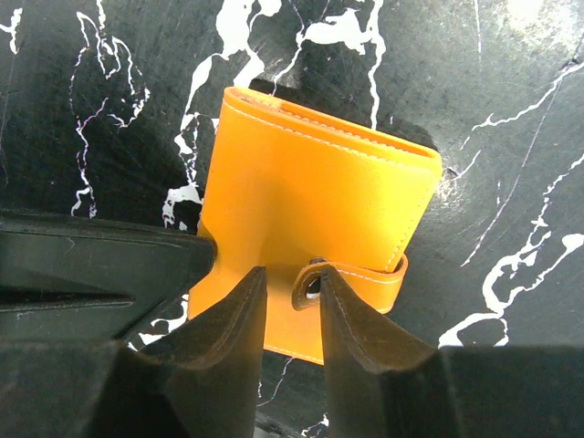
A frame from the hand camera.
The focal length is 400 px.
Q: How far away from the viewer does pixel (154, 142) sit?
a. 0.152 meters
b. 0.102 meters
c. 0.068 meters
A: a.
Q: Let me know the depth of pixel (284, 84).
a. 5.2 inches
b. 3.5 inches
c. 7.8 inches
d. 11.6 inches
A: a.
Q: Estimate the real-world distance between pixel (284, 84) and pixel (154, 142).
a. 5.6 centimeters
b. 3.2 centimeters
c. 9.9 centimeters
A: a.
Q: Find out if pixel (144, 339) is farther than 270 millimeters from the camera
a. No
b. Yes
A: a.
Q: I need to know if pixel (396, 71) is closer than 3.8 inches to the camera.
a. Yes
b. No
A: b.
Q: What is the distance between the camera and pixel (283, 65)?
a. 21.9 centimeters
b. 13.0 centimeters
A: b.
